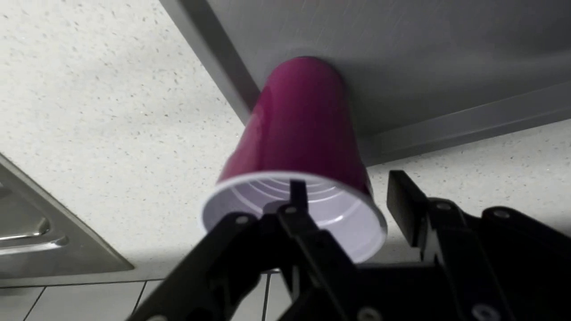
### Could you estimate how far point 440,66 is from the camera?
About 224 mm

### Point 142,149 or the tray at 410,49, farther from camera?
Point 142,149

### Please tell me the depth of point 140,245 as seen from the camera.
About 435 mm

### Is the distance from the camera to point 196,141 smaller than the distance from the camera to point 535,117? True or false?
False

